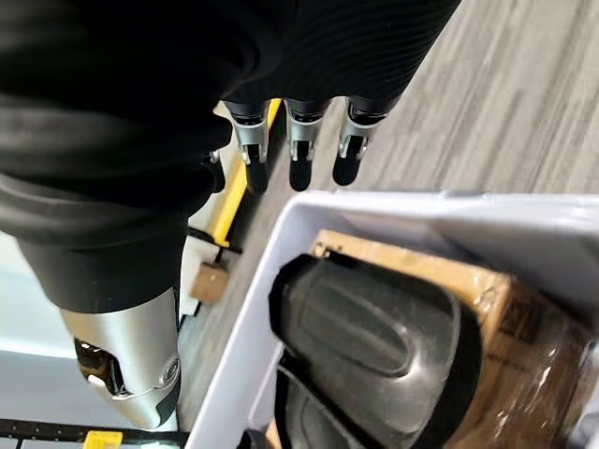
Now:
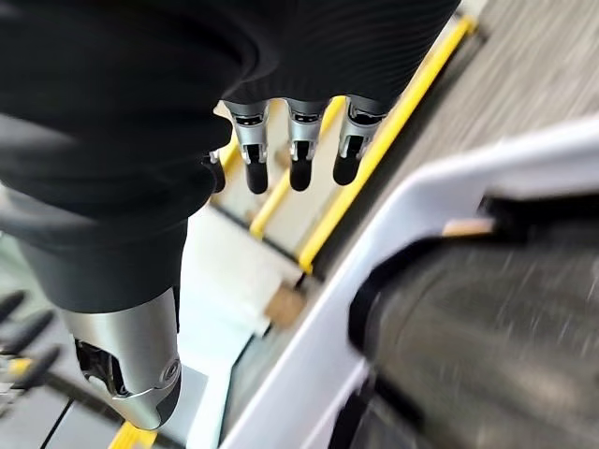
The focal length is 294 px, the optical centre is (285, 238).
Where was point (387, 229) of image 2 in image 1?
[282, 241]
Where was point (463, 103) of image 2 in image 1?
hidden
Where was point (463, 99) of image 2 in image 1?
hidden
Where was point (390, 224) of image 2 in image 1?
[284, 238]
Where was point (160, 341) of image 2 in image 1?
on the gripper
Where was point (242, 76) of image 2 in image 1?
on the gripper
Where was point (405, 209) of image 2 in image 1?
[292, 225]
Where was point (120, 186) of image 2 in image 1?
on the gripper
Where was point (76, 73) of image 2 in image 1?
on the gripper
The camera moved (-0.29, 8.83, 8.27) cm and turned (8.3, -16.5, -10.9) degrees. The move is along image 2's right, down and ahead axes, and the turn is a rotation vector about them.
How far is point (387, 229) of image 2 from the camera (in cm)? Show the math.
Match in image 1: (282, 241)
Lens distortion: small
Corrected for the turn = (282, 241) rotated by (-8.3, 16.5, 10.9) degrees = (364, 293)
Shift in y = 293 − 229 = 64 px
Pixels from centre = 293 − 238 = 55 px
Depth = (focal length × move down − pixels from centre × move ahead) / shift = (294 × 8.83 − 55 × 8.27) / 64 = (2596.02 − 454.85) / 64 = 2141.17 / 64 = 33.5 cm
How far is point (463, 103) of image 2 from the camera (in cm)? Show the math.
Match in image 1: hidden, so can't triangulate
Depth ≈ 116.8 cm
